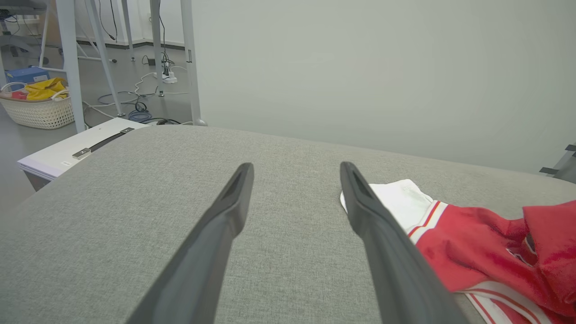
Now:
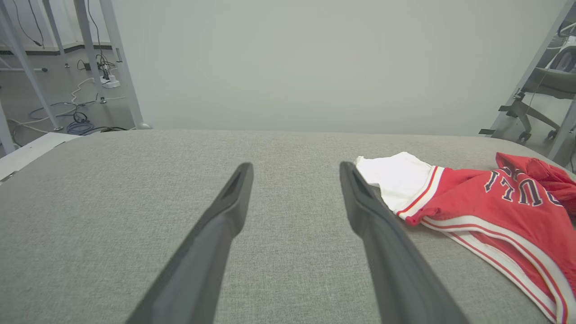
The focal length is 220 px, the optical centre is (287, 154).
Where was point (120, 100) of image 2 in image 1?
[176, 95]
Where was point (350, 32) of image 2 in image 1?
[413, 52]
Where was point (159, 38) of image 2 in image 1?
[228, 44]
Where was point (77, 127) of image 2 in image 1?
[137, 115]
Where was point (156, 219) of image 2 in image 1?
hidden
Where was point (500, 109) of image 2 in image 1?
[567, 148]
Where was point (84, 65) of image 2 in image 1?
[148, 60]
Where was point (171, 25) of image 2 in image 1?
[240, 33]
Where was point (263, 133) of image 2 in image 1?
[316, 143]
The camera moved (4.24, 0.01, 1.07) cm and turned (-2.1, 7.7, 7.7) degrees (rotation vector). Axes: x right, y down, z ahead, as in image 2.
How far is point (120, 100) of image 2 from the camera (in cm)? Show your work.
Same point in image 1: (176, 95)
Lens distortion: small
Without the rotation = (176, 95) rotated by (2.1, -7.7, -7.7) degrees = (126, 100)
Parallax in x = 126 − 120 = 6 px, too small to triangulate
Depth by eye ≈ 140.4 cm
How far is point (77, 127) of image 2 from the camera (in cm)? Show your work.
Same point in image 1: (137, 115)
Lens distortion: too large to triangulate
Depth by eye ≈ 106.9 cm
